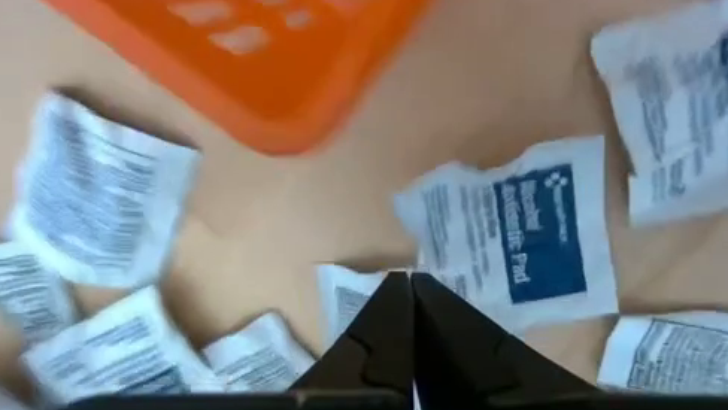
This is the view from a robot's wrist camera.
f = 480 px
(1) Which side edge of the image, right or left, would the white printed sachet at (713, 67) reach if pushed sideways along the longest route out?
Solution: left
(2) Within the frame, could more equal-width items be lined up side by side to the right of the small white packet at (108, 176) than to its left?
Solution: yes
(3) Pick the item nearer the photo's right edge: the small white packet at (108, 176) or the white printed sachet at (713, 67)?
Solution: the white printed sachet
